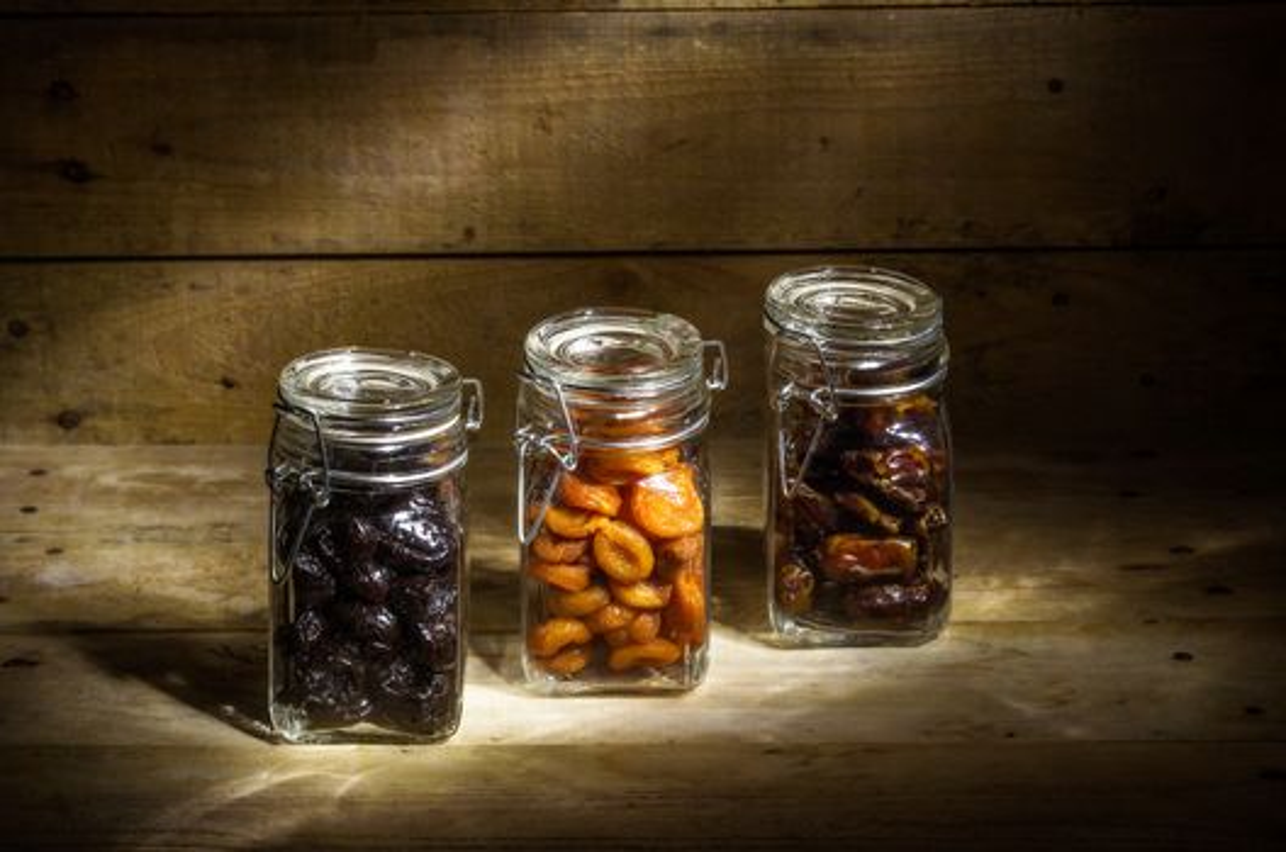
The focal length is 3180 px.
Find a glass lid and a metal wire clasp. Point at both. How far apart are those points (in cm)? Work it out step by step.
Glass lid: pixel (371, 385), depth ~ 144.9 cm
Metal wire clasp: pixel (293, 483), depth ~ 141.5 cm
Gap in the image plane ~ 5.4 cm
Depth gap = 144.9 - 141.5 = 3.4 cm
Straight-line distance = sqrt(gap in the image plane**2 + depth gap**2) = sqrt(5.4**2 + 3.4**2) = 6.4 cm
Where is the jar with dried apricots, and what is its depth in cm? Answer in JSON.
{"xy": [617, 502], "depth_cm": 144.5}
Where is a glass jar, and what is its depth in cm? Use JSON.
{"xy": [366, 544], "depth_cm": 139.8}
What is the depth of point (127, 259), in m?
1.719
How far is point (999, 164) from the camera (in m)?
1.717
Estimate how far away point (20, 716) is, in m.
1.437
